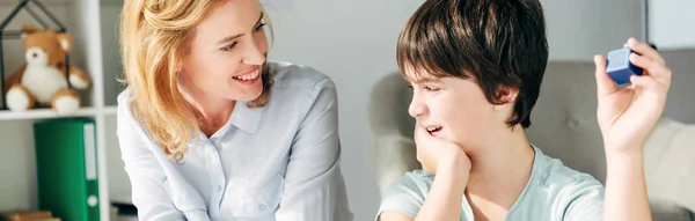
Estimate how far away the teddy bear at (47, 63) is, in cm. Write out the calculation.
Opposite edges: (26, 24), (26, 110)
True size: about 19.6 cm
Size in the image = 110 - 24 = 86 px
Focal length: about 860 px
Distance = focal length * true size / size in the image = 860 * 19.6 / 86 = 196.0 cm
